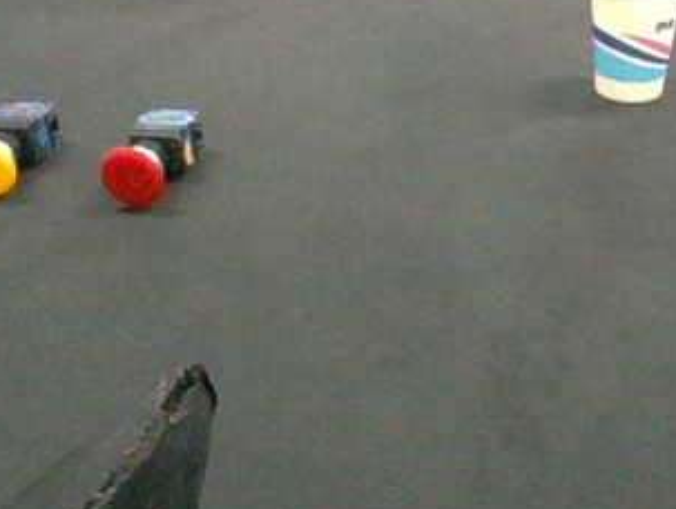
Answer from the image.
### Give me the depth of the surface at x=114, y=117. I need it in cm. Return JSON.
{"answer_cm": 70.0}

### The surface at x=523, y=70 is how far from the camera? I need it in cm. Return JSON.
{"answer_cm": 73.3}

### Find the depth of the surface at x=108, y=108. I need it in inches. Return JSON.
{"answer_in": 28.1}

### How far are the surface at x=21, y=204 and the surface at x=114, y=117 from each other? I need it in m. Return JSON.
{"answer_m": 0.127}

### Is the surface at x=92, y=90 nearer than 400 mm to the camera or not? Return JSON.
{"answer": false}

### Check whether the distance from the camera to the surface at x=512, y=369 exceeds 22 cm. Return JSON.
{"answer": true}

